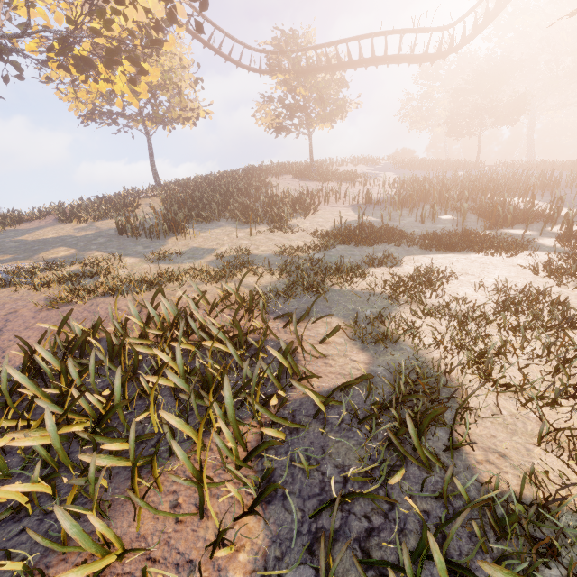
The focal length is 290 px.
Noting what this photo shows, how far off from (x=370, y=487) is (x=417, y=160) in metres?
45.3

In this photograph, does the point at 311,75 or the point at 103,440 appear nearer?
the point at 103,440

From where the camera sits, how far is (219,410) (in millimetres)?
3156

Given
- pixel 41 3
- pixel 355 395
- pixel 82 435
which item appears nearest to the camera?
pixel 82 435

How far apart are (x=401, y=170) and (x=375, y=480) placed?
3846 centimetres

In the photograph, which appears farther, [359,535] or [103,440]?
[103,440]

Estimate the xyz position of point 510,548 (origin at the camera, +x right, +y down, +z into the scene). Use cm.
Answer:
(172, 201, 223)

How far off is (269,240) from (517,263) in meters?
8.94

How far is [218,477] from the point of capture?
9.47ft

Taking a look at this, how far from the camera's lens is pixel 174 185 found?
25531 millimetres

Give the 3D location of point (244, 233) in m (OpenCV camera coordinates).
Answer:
(-2.18, -2.76, 14.37)

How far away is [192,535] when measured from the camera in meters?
2.41

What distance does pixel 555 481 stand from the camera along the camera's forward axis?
2.70 metres

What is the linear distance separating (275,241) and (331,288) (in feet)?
18.8

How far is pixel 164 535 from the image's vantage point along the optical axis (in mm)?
2416

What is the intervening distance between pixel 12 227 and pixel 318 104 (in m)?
24.0

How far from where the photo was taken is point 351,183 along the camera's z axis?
24.1m

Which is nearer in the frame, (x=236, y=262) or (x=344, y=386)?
(x=344, y=386)

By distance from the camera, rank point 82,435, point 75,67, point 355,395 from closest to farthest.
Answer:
point 82,435
point 355,395
point 75,67

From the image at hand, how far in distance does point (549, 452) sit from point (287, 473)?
8.50ft

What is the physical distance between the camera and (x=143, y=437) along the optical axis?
119 inches

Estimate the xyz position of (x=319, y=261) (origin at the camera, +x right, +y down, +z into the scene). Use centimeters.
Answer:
(101, -90, 941)

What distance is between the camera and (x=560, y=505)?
2.35m
